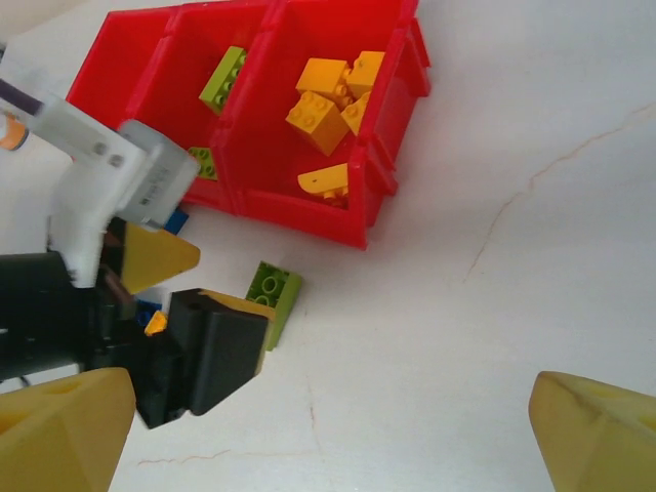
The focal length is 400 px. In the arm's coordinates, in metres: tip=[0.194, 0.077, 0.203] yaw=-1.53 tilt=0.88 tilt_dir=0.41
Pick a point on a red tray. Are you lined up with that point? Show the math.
Red tray: at (151, 64)
Spot straight below the gripper: (449, 388)
Error right in the image: about -0.234 m
Error up in the image: about 0.286 m
Image right, in the arm's axes = (cos(yaw), sin(yaw)) = (cos(-1.53), sin(-1.53)) = (0.041, -0.999)
Image up, in the arm's axes = (-sin(yaw), cos(yaw)) = (0.999, 0.041)
Move = error right * image right + error up * image up = -0.234 * (0.041, -0.999) + 0.286 * (0.999, 0.041) = (0.276, 0.245) m
Target = tip + move = (0.194, 0.077) + (0.276, 0.245) = (0.470, 0.322) m
Distance to move = sqrt(0.276^2 + 0.245^2) = 0.369 m
Lined up (within 0.02 m)? 0.369 >= 0.02, so no
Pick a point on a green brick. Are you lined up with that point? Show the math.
Green brick: at (274, 286)
Spot straight below the gripper: (449, 388)
Error right in the image: about -0.129 m
Error up in the image: about 0.078 m
Image right, in the arm's axes = (cos(yaw), sin(yaw)) = (cos(-1.53), sin(-1.53)) = (0.041, -0.999)
Image up, in the arm's axes = (-sin(yaw), cos(yaw)) = (0.999, 0.041)
Move = error right * image right + error up * image up = -0.129 * (0.041, -0.999) + 0.078 * (0.999, 0.041) = (0.073, 0.132) m
Target = tip + move = (0.194, 0.077) + (0.073, 0.132) = (0.267, 0.209) m
Distance to move = sqrt(0.073^2 + 0.132^2) = 0.151 m
Lined up (within 0.02 m)? 0.151 >= 0.02, so no
